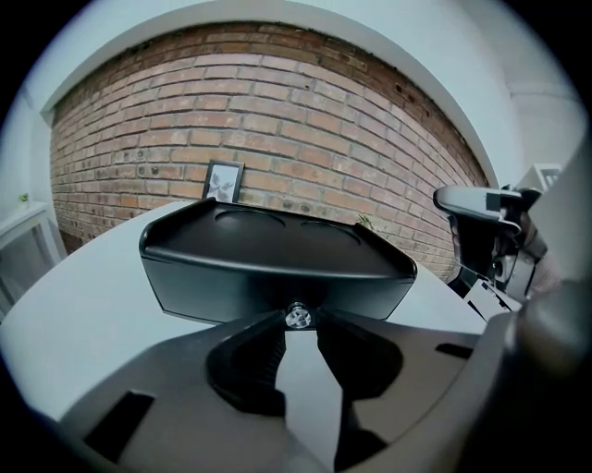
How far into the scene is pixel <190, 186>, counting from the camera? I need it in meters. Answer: 0.38
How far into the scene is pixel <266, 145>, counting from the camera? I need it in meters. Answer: 0.38
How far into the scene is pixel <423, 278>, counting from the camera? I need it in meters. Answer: 0.28
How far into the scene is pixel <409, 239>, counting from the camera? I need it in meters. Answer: 0.61
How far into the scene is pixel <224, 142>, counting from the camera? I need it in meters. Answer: 0.35
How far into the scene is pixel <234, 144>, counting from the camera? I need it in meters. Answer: 0.36
